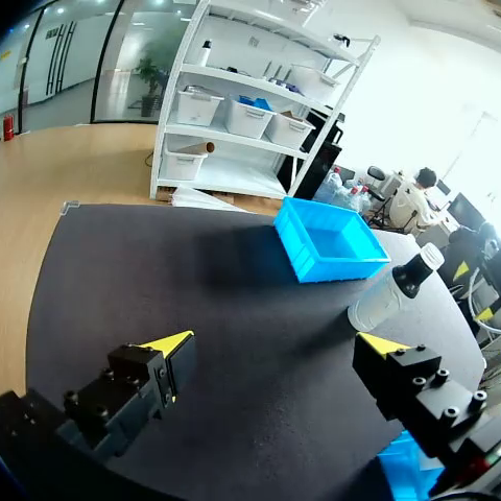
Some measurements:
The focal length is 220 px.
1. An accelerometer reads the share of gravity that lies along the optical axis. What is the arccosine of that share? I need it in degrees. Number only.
47
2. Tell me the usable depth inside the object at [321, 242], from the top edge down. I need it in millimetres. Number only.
66
